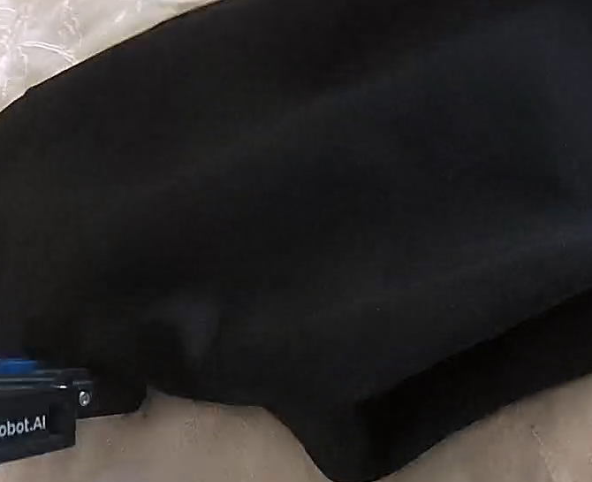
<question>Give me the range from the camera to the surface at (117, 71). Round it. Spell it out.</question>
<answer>Thirty-one centimetres.</answer>
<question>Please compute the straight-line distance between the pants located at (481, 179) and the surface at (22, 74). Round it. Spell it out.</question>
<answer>Thirty centimetres.</answer>
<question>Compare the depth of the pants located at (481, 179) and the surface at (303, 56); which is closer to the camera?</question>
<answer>The pants located at (481, 179).</answer>
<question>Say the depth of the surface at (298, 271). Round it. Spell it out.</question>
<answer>Twenty-three centimetres.</answer>
